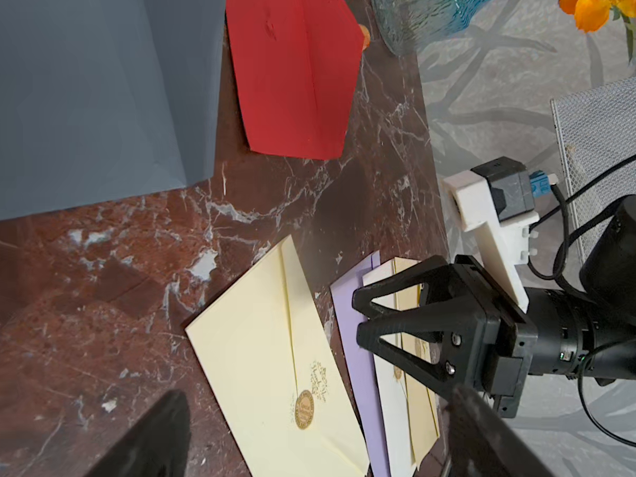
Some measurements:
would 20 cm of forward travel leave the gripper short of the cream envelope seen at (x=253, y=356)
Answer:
No
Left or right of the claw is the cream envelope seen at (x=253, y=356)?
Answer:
Left
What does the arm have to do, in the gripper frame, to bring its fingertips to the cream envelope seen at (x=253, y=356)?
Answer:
Left 4.3 cm; down 10.1 cm; forward 10.4 cm
